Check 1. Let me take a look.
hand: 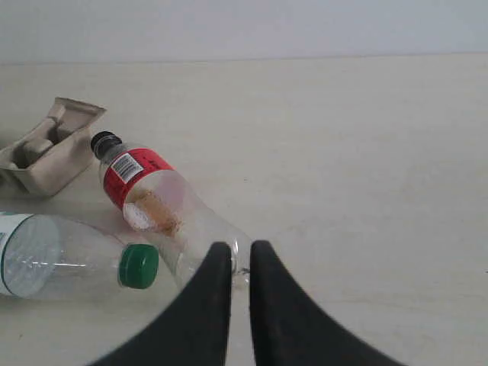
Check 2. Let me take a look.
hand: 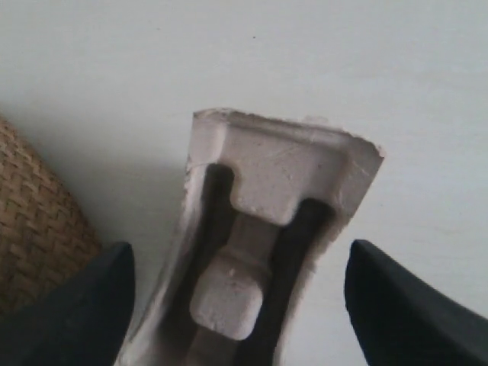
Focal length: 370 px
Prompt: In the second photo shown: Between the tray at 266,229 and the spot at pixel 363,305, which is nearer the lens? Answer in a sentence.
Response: The nearer one is the spot at pixel 363,305.

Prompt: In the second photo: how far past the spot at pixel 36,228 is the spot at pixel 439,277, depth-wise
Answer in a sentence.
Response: It's 2.7 cm farther away.

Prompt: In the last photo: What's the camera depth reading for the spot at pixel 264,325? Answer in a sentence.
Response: That's 14.1 cm.

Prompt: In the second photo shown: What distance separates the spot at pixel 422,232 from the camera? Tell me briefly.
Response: About 17.3 cm from the camera.

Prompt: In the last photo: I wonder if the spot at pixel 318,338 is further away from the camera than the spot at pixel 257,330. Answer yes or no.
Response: Yes.

